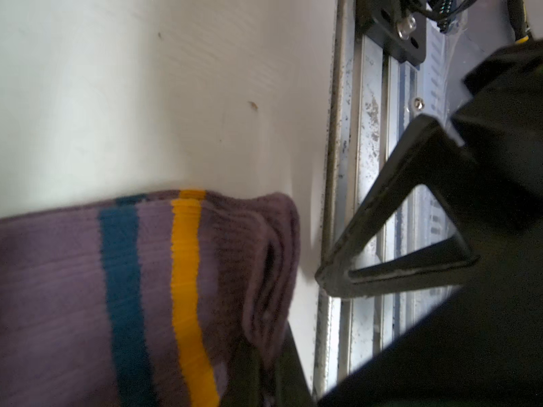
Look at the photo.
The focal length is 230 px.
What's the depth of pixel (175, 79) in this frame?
8.9 cm
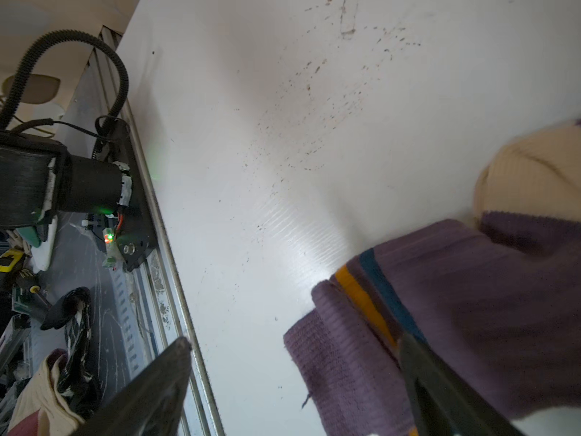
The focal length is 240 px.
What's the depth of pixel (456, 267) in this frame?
11.7 cm
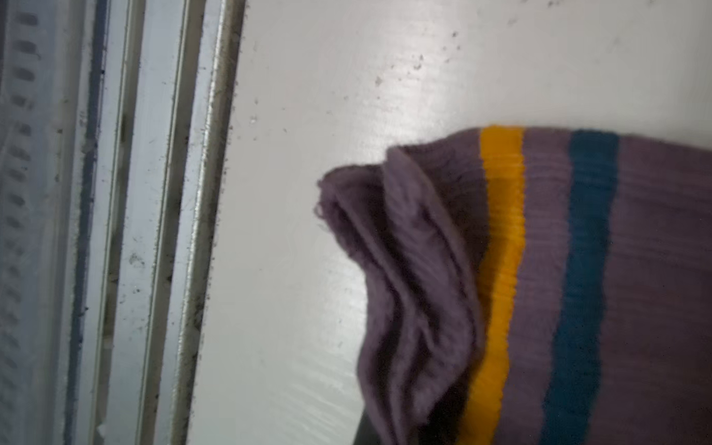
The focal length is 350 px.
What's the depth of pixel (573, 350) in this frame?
7.5 cm
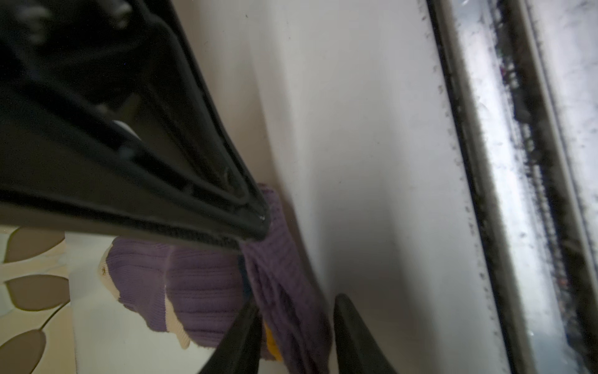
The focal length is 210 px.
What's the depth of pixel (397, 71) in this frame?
8.9 cm
